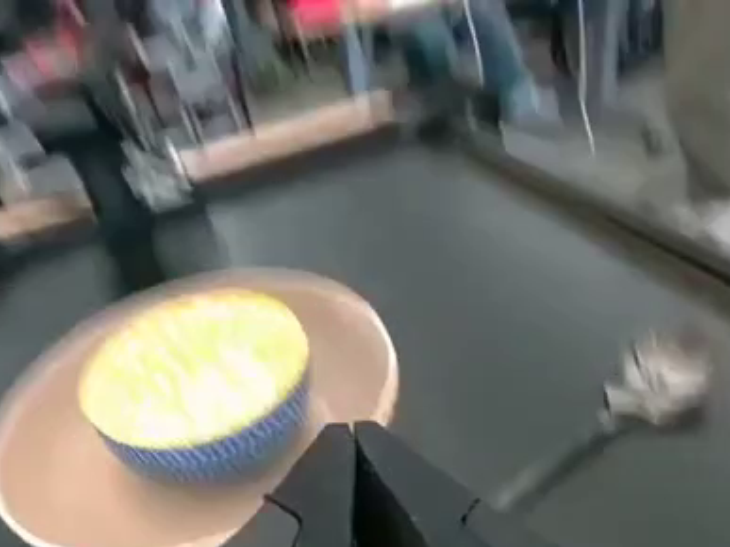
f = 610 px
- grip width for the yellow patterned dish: 0.114 m
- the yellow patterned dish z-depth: 0.307 m
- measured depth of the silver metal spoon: 0.318 m
